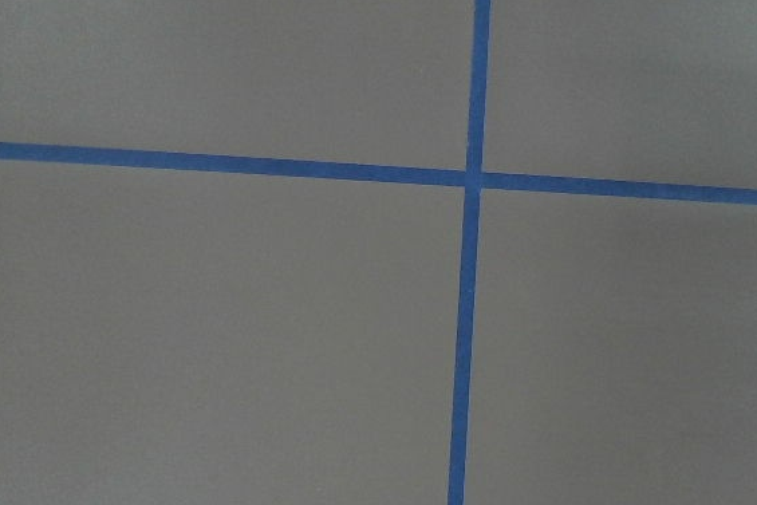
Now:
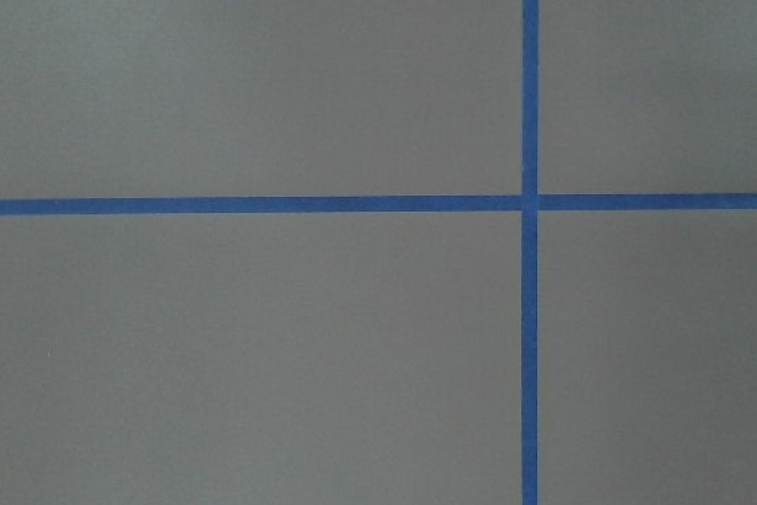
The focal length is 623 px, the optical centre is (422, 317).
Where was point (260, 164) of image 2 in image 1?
[192, 118]
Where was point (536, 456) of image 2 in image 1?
[466, 437]
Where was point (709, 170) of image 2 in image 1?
[650, 160]
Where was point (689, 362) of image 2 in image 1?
[621, 349]
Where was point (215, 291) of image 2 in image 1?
[135, 250]
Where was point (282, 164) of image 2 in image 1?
[216, 119]
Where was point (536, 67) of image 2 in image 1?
[487, 42]
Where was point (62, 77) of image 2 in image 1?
out of view
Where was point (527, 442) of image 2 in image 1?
[458, 423]
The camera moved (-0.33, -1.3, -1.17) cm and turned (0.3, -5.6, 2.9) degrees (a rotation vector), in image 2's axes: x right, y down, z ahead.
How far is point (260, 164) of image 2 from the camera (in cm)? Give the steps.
Same point in image 1: (192, 118)
Lens distortion: small
Without the rotation = (192, 118) rotated by (-0.3, 5.6, -2.9) degrees = (250, 138)
Shift in y = 138 - 164 = -26 px
Pixels from centre = 138 - 317 = -179 px
Depth = (focal length · move down - pixels from centre · move ahead) / shift = (623 · (-1.3) - (-179) · (-1.17)) / (-26) = (-809.9 - 209.43) / (-26) = -1019.33 / (-26) = 39.2 cm
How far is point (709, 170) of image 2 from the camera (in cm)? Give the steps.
Same point in image 1: (650, 160)
Lens distortion: small
Without the rotation = (650, 160) rotated by (-0.3, 5.6, -2.9) degrees = (713, 144)
Shift in y = 144 - 170 = -26 px
Pixels from centre = 144 - 317 = -173 px
Depth = (focal length · move down - pixels from centre · move ahead) / shift = (623 · (-1.3) - (-173) · (-1.17)) / (-26) = (-809.9 - 202.41) / (-26) = -1012.31 / (-26) = 38.9 cm
